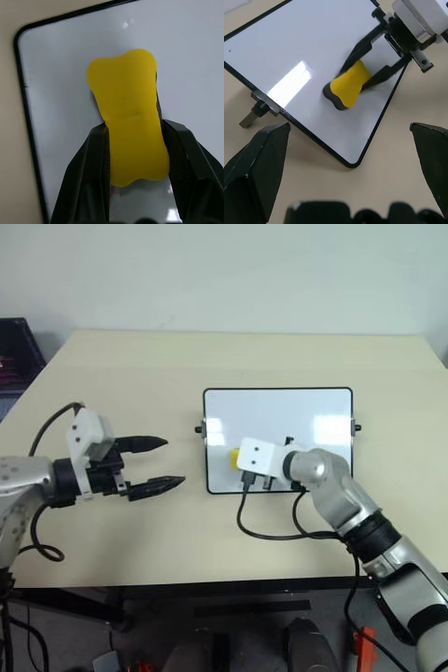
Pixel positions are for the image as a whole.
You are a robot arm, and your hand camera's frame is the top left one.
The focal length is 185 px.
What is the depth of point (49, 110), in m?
0.114
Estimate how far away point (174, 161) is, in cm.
7.9
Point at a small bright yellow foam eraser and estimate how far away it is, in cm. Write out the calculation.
Location: (128, 119)
Edge pixels: (118, 55), (143, 178)
Size in the image = sqrt((143 - 118)^2 + (178 - 55)^2) = 126 px
Actual size ≈ 6.0 cm
Distance from the camera = focal length * actual size / size in the image = 185 * 6.0 / 126 = 8.8 cm
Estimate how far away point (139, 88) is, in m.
0.089
